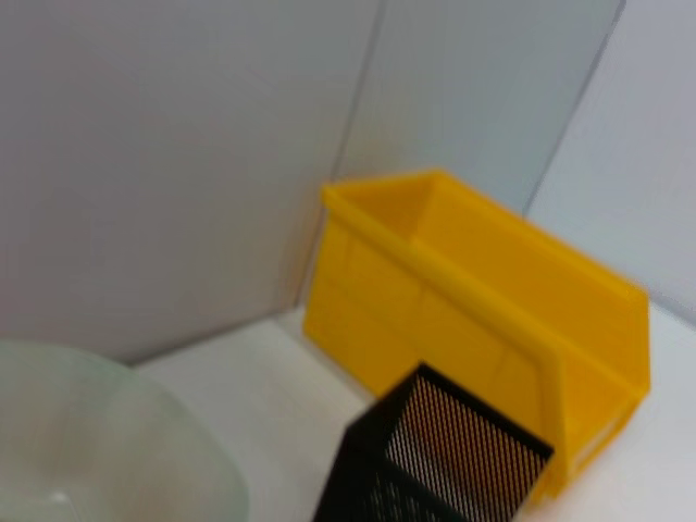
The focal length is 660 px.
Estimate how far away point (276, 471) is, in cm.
38.3
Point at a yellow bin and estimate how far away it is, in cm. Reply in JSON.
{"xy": [433, 276], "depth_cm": 39.1}
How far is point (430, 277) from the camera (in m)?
0.393
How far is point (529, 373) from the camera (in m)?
0.364
